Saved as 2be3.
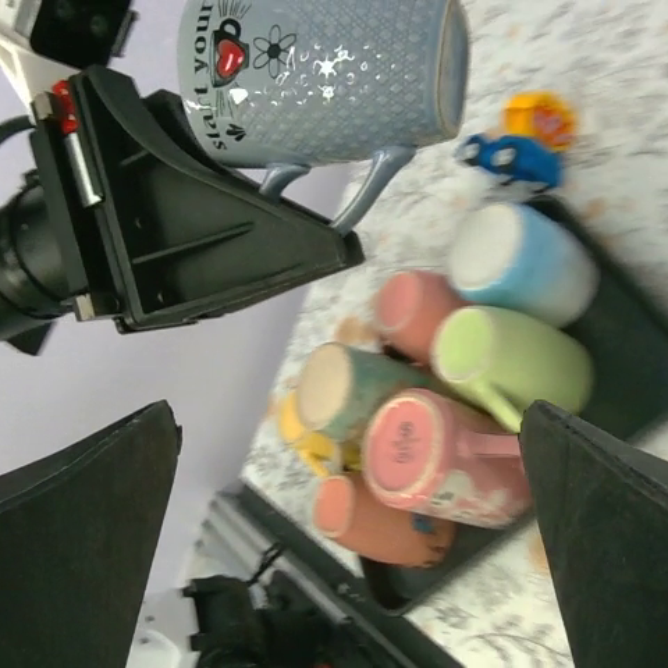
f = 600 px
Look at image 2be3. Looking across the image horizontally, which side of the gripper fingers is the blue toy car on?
right
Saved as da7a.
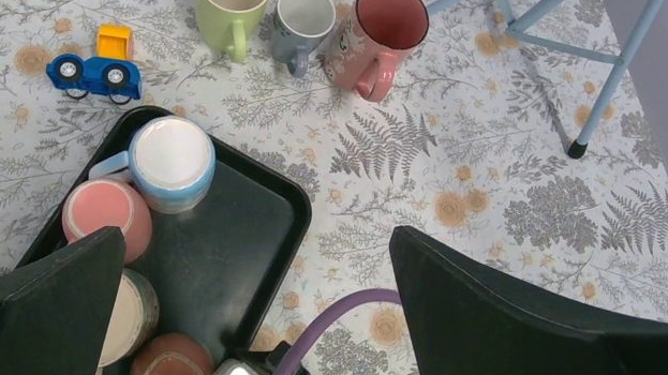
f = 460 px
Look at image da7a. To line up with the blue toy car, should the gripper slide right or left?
left
